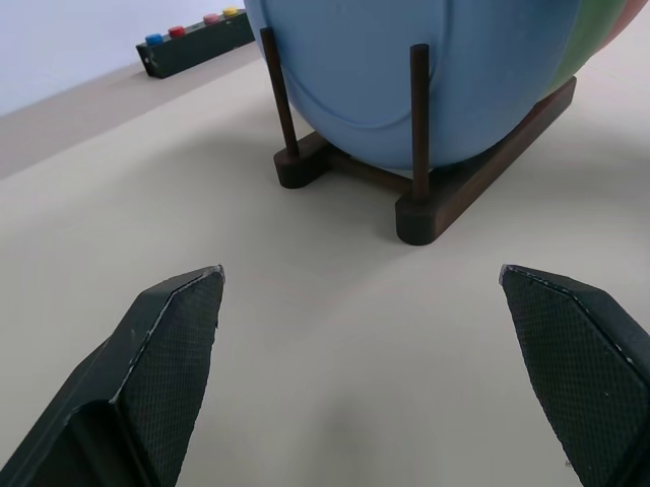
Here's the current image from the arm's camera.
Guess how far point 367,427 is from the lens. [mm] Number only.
139

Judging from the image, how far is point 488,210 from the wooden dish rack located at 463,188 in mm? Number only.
21

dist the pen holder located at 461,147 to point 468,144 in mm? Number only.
No pen holder in this image.

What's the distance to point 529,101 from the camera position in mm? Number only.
186

